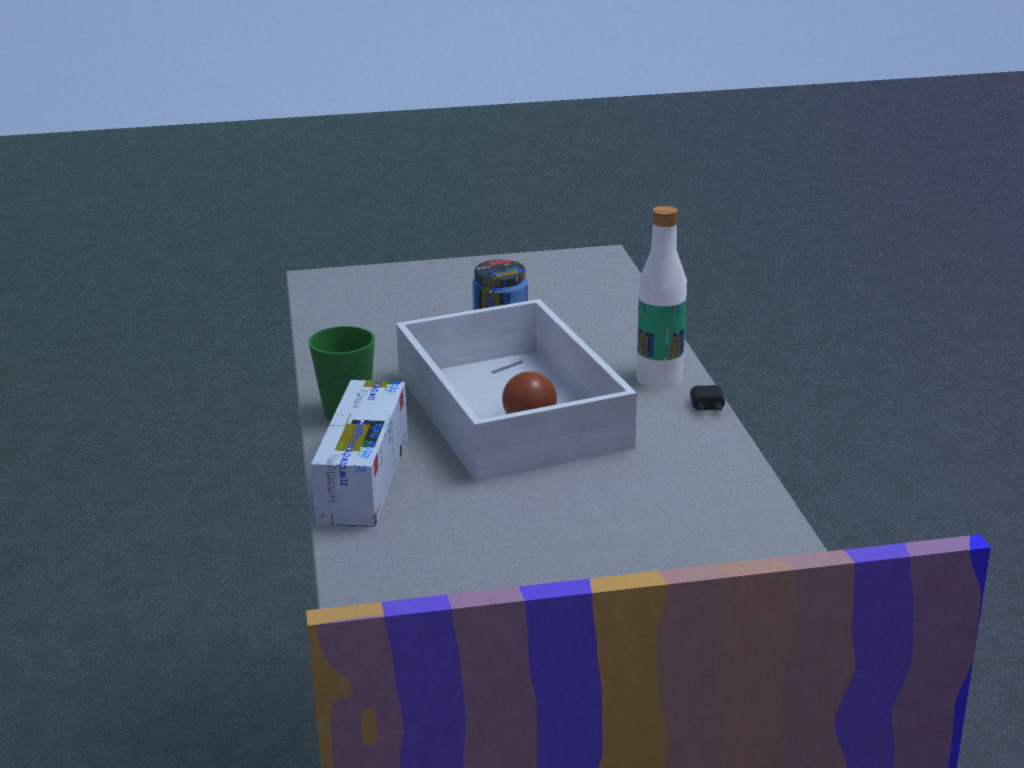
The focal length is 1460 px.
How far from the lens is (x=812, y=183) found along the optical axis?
5327mm

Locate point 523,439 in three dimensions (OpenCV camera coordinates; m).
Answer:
(0.013, 0.063, 1.670)

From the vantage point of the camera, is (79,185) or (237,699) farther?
(79,185)

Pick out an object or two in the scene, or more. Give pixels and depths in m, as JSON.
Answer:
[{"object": "box", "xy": [360, 454], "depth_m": 1.578}, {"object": "plug", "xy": [707, 397], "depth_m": 1.810}]

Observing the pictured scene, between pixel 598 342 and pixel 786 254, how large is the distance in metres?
2.833

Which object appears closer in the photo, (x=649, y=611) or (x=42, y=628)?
(x=649, y=611)

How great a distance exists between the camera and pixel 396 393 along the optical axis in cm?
170.7

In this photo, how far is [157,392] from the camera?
389.5cm

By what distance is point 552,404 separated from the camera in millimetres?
1759

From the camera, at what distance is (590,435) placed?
170.2cm

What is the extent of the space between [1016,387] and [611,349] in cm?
220.6

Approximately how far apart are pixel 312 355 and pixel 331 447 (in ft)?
0.697

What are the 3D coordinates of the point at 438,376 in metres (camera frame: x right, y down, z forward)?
(-0.088, -0.009, 1.748)

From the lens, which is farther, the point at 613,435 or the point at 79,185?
the point at 79,185

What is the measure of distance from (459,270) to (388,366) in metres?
0.345

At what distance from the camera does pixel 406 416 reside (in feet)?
5.751

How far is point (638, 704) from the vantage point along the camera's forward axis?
3.932ft

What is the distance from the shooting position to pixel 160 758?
2.599 meters
